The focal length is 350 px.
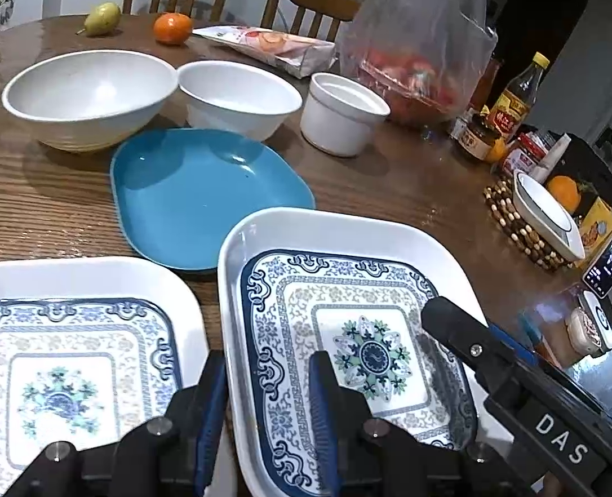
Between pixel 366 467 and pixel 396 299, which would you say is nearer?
pixel 366 467

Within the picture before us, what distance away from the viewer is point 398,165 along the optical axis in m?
0.388

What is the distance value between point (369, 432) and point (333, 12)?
4.170ft

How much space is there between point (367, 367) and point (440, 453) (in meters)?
0.077

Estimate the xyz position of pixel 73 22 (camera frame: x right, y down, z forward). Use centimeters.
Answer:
(-41.8, -44.0, 43.4)

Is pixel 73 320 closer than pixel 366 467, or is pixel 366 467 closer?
pixel 366 467

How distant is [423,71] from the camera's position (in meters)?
0.422

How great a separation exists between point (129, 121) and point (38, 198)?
0.273 feet

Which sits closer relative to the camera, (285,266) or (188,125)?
(285,266)

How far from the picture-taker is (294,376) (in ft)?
0.439

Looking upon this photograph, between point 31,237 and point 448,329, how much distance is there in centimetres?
23.4

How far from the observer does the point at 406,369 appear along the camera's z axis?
0.157 meters

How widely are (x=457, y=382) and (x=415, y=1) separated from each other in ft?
1.427

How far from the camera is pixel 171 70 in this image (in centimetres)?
23.8

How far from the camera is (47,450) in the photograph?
0.180 feet

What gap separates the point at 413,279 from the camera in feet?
0.643

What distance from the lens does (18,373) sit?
4.35 inches

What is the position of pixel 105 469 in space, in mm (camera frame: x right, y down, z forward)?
(-47, 53, 60)

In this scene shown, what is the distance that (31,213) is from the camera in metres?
0.171

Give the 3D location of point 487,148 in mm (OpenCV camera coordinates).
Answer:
(297, -166, 493)

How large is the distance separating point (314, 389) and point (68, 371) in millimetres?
114

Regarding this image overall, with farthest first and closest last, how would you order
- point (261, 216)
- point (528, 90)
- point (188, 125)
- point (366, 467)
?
point (528, 90), point (188, 125), point (261, 216), point (366, 467)

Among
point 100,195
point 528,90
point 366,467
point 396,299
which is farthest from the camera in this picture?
point 528,90
